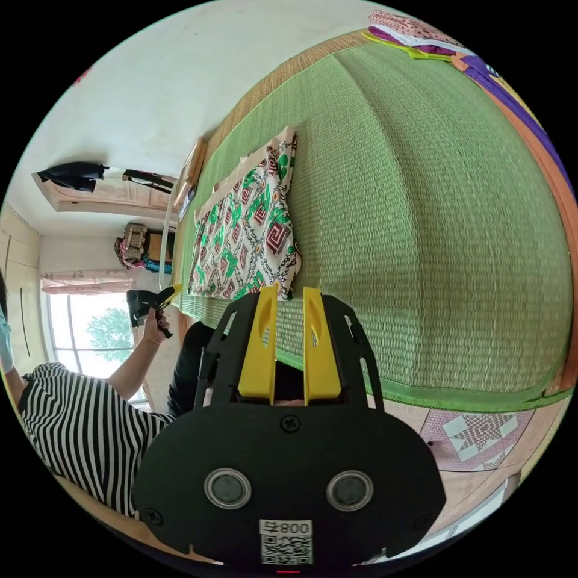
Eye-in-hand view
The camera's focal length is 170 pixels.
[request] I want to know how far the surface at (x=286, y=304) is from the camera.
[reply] 27.9 cm
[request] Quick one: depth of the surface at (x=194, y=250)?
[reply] 68.5 cm
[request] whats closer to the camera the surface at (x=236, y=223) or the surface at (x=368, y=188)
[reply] the surface at (x=368, y=188)
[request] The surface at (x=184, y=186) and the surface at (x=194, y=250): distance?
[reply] 57.6 cm
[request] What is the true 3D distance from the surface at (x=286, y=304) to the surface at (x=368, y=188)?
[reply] 21.5 cm
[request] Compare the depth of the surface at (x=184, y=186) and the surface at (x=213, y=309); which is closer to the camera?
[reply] the surface at (x=213, y=309)
